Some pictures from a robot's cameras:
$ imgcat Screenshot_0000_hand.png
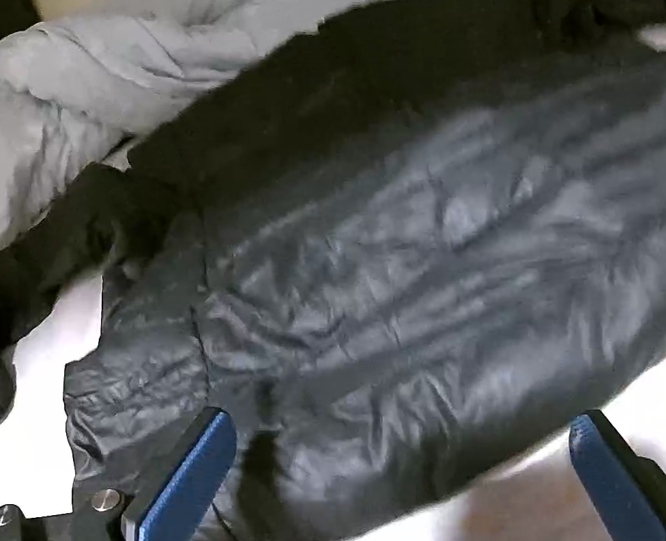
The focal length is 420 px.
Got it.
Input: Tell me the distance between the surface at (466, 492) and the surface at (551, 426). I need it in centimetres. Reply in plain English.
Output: Around 3.7 centimeters.
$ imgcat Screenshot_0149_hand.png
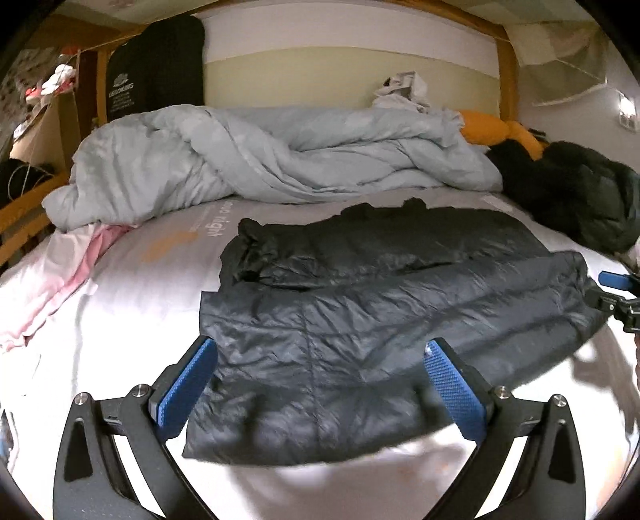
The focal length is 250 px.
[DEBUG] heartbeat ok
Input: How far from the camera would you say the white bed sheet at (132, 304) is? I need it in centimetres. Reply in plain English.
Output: It's 28.3 centimeters away.
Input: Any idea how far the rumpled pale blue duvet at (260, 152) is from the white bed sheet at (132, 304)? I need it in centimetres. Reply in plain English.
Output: Approximately 41.7 centimeters.
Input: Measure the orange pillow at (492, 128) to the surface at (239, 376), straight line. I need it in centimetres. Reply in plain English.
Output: Straight line: 118.1 centimeters.
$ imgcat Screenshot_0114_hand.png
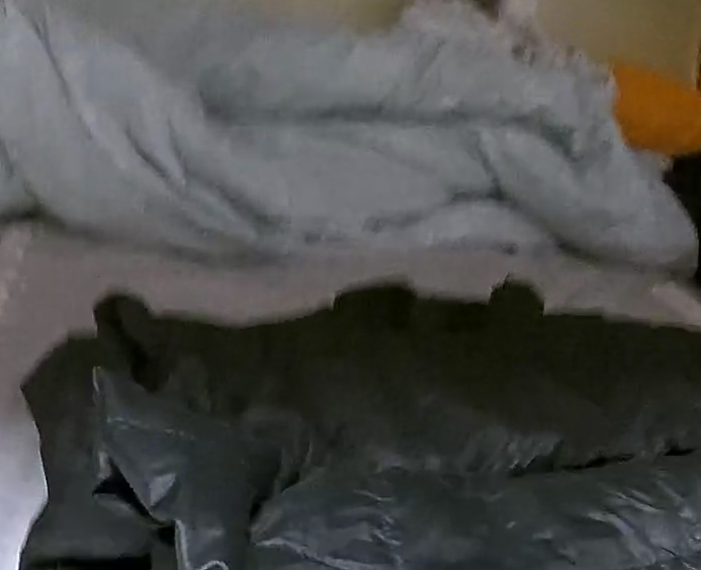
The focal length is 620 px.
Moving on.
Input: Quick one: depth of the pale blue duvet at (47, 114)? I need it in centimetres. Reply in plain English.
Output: It's roughly 50.0 centimeters from the lens.
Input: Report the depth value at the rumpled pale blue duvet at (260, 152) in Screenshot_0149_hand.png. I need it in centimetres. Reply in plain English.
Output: It's about 51.3 centimeters away.
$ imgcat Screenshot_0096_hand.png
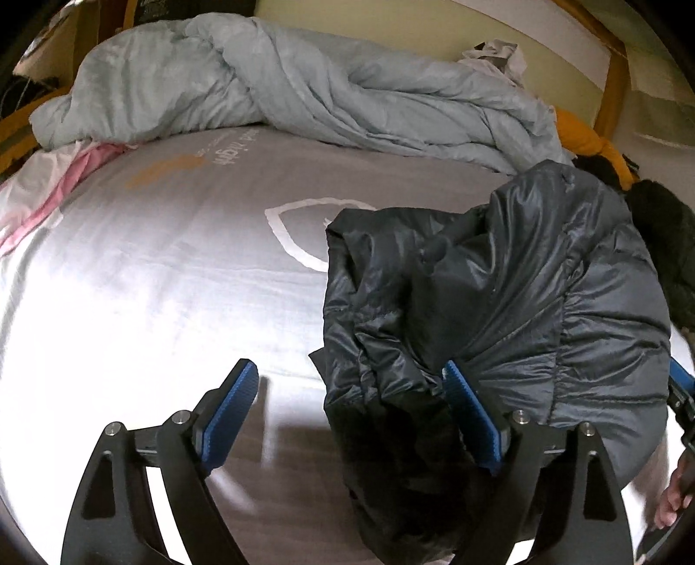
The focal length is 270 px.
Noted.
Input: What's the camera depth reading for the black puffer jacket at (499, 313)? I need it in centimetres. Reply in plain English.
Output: 11.9 centimeters or so.
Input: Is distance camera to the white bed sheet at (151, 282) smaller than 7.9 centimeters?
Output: nope
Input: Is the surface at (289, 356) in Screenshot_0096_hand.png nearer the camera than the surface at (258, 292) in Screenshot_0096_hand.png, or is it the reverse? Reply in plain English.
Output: The surface at (289, 356) in Screenshot_0096_hand.png is closer.
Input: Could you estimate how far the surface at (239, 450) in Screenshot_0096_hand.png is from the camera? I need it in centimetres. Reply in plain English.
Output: I'd say 10.3 centimeters.
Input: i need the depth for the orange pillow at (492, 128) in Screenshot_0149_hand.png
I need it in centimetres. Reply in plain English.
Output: I'd say 72.4 centimeters.
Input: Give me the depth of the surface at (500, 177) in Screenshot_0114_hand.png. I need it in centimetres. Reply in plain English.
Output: That's 74.3 centimeters.
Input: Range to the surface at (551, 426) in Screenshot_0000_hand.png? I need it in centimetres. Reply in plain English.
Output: I'd estimate 12.2 centimeters.
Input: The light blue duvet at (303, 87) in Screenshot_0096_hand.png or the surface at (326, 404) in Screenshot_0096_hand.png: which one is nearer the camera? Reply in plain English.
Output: The surface at (326, 404) in Screenshot_0096_hand.png.
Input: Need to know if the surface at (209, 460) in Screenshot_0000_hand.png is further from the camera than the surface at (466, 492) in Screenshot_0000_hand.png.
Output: nope
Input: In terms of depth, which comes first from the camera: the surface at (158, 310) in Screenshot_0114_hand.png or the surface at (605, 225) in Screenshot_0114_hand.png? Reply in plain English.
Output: The surface at (158, 310) in Screenshot_0114_hand.png is nearer.
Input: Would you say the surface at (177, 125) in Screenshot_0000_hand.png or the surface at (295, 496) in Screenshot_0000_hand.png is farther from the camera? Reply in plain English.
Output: Farther: the surface at (177, 125) in Screenshot_0000_hand.png
